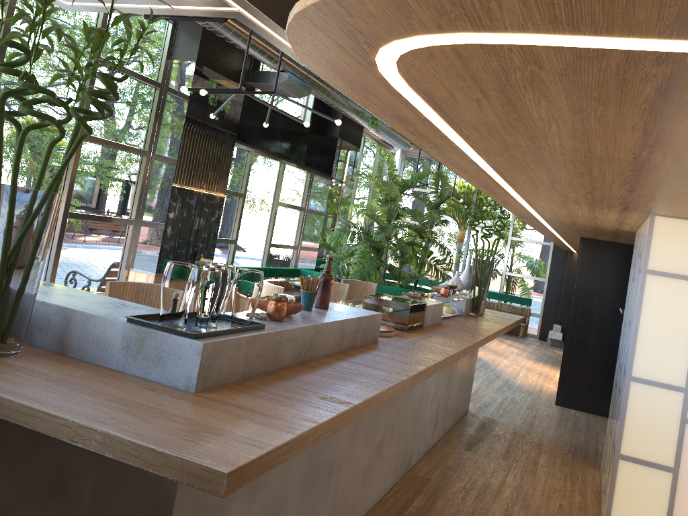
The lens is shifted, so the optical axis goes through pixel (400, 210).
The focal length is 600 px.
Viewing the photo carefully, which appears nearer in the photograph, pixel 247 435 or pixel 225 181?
pixel 247 435

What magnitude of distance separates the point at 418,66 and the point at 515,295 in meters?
12.6

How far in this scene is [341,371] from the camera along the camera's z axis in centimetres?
239

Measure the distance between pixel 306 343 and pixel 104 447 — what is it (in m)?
1.09

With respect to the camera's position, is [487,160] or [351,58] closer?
[351,58]

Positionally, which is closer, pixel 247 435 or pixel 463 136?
pixel 247 435

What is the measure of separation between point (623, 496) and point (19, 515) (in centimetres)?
310

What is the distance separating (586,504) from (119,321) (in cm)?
362

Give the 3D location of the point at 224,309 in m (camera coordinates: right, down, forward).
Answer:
(-0.64, 0.36, 2.17)

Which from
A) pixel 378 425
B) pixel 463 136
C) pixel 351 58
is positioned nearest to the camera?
pixel 351 58

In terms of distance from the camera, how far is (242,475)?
4.38 feet

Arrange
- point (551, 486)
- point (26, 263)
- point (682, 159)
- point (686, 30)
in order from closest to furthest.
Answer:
1. point (686, 30)
2. point (26, 263)
3. point (682, 159)
4. point (551, 486)

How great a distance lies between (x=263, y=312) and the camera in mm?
2448

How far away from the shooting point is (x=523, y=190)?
141 inches

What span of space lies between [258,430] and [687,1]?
1.37 m

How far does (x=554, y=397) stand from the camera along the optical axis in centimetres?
751

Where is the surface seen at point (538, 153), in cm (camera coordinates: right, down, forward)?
(53, -22, 232)

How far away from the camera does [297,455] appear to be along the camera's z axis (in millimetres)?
2515

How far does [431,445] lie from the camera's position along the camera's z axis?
4825mm

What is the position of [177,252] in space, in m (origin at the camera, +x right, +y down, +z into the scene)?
(-2.67, 0.50, 7.12)

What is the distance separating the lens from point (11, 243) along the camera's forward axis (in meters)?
1.78

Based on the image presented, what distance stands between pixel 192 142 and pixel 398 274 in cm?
467

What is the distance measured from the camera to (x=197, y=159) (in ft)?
23.7
